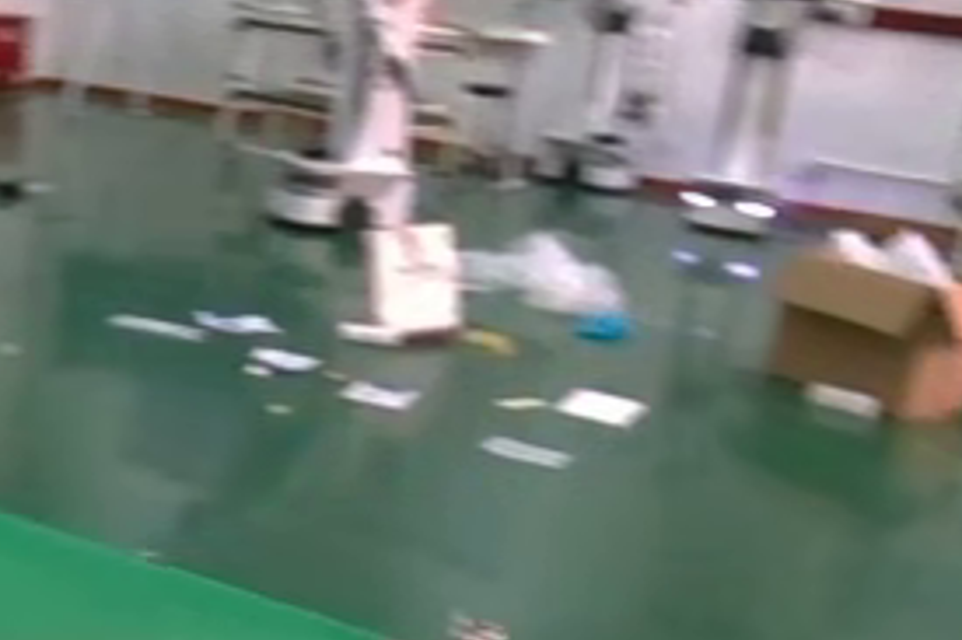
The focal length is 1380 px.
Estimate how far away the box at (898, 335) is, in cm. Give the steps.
Real size ≈ 35.5 cm
Edges: (883, 407), (910, 281)
Apparent size = √((910 - 883)² + (407 - 281)²) = 129 px
Distance = focal length × real size / apparent size = 1380 × 35.5 / 129 = 379.8 cm
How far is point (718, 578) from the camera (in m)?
2.791
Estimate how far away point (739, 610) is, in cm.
266.3
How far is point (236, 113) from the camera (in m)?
6.516
